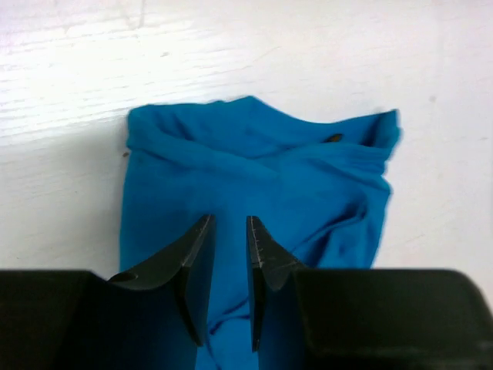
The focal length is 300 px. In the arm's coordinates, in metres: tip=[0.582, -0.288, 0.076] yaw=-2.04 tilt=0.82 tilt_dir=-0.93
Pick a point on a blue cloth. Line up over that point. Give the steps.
Blue cloth: pixel (262, 173)
Where the gripper would land: (200, 203)
Gap right in the picture ≈ 0.042 m
Gap up in the picture ≈ 0.017 m
Picture right, in the arm's axes = (cos(yaw), sin(yaw)) = (cos(-2.04), sin(-2.04)) = (-0.452, -0.892)
Picture up, in the arm's axes = (-sin(yaw), cos(yaw)) = (0.892, -0.452)
Move = gap right × picture right + gap up × picture up = 0.042 × (-0.452, -0.892) + 0.017 × (0.892, -0.452) = (-0.004, -0.045) m
New position = tip + move = (0.582, -0.288) + (-0.004, -0.045) = (0.578, -0.333) m
Length of the move = √((-0.004)² + (-0.045)²) = 0.045 m
Lined up before moving (within 0.02 m)? 0.045 ≥ 0.02, so no
